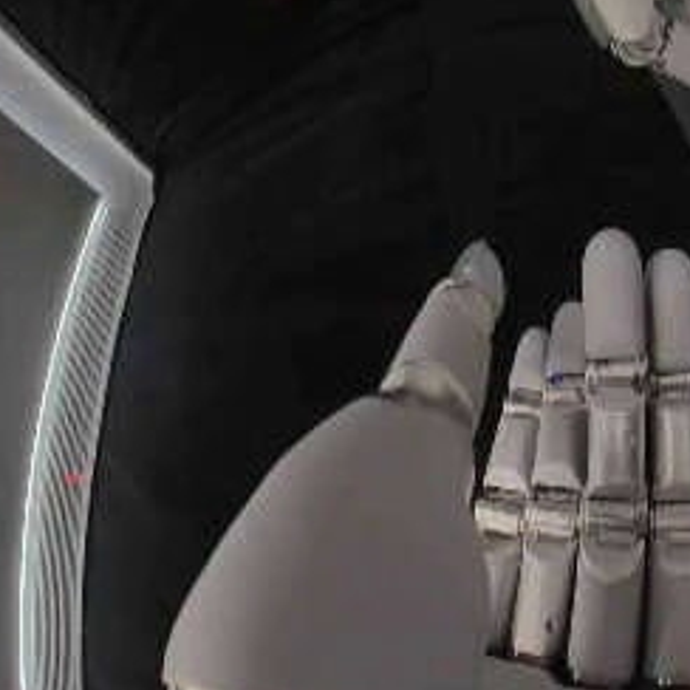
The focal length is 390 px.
Query: Is point column 332, row 15 or point column 380, row 148 the nearer one?
Result: Point column 380, row 148
Query: Find out if point column 182, row 318 is farther than 0.5m from the camera
Result: Yes
Query: In this image, is point column 151, row 261 over 0.7m away from the camera?
Result: Yes
Query: Estimate, in the real 3D scene, the distance from point column 405, row 9 to point column 151, row 261.
Result: 1.24m
Query: Find the distance between point column 405, row 9 and the camera.
Result: 1.26m
